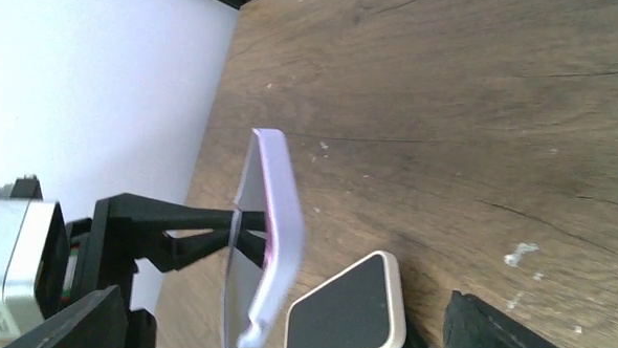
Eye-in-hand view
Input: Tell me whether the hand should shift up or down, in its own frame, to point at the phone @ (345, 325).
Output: down
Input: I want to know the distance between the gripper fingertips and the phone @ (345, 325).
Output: 243 mm
